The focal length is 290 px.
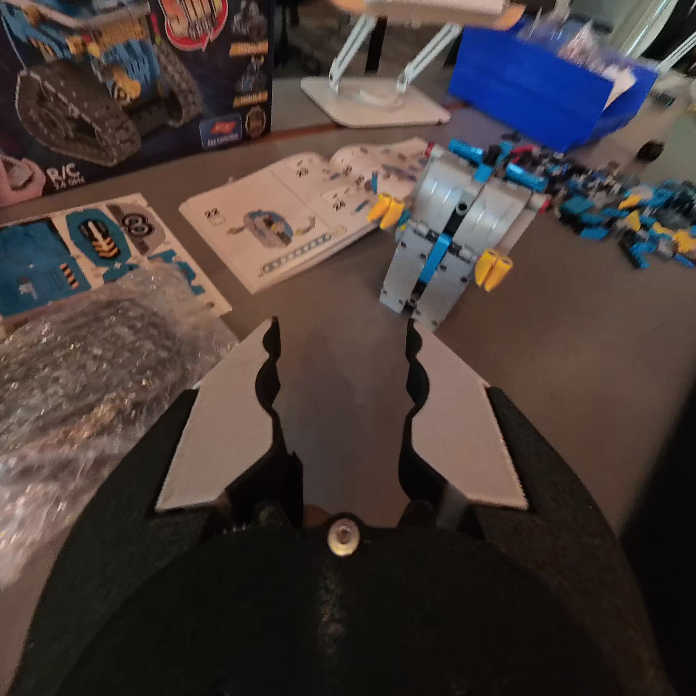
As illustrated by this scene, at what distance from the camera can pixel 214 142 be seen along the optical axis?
1.082 feet

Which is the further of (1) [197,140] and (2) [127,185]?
(1) [197,140]

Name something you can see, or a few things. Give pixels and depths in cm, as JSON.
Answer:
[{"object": "grey-and-blue brick model", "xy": [448, 240], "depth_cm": 18.1}]

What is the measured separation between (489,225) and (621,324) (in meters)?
0.23

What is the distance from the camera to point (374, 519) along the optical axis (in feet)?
0.54

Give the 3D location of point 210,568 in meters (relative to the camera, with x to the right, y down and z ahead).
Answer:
(-0.022, 0.036, 0.047)

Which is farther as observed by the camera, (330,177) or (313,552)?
(330,177)

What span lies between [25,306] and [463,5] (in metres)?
0.54

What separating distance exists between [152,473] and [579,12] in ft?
21.77

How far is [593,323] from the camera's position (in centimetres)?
28.4

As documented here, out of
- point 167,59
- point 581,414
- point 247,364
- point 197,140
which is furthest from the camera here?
point 197,140

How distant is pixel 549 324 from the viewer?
0.896 ft

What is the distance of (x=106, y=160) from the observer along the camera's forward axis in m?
0.27

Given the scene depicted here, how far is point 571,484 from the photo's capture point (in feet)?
0.21

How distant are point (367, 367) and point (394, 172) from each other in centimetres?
26.5

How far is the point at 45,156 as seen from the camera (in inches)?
9.30

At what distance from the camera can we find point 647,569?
15.9cm

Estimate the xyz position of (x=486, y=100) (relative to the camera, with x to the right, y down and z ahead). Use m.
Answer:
(0.257, -0.459, 0.541)
